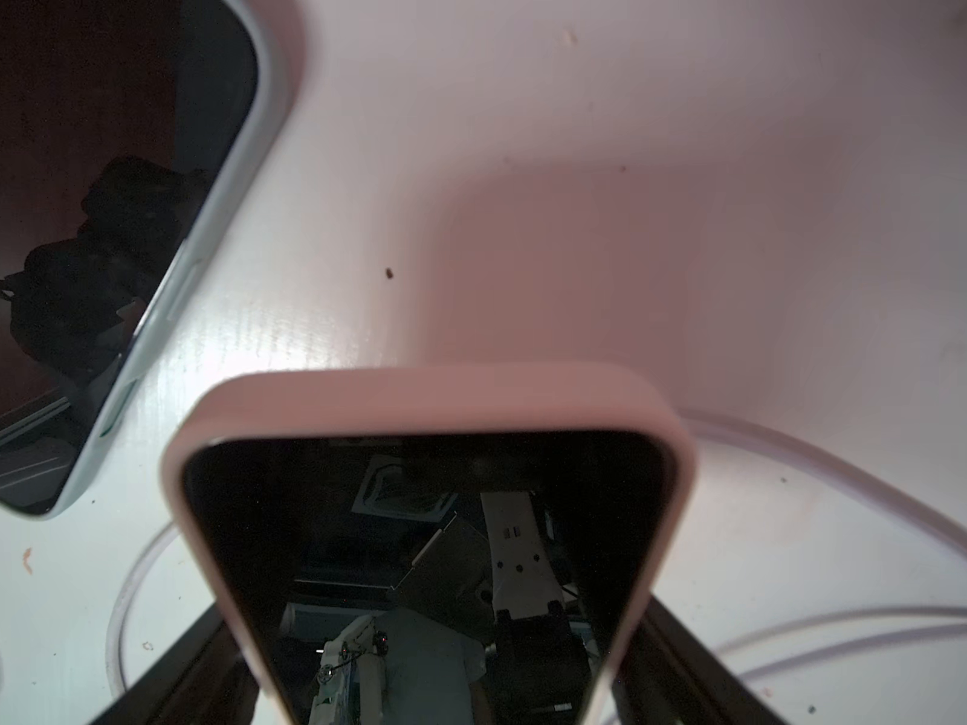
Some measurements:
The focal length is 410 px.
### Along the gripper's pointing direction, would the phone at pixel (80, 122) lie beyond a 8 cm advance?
Nope

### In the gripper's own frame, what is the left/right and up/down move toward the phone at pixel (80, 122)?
Shift 7.4 cm left and 9.0 cm up.

